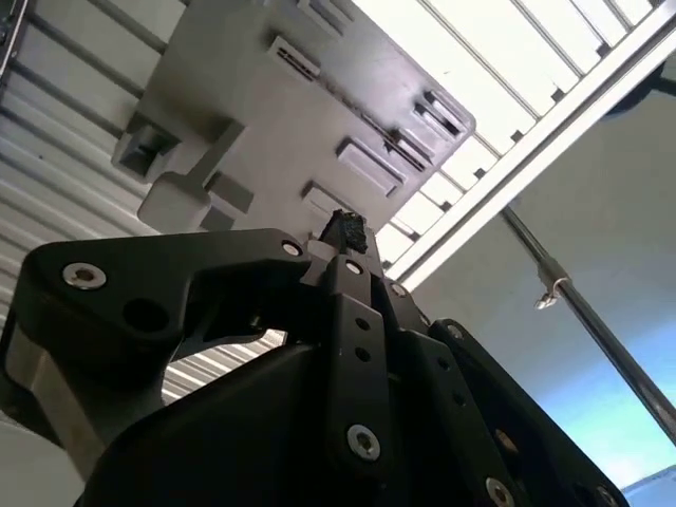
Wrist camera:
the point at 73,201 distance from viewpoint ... 36.5cm.
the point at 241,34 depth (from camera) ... 29.1cm.
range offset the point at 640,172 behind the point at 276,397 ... 112.7cm.
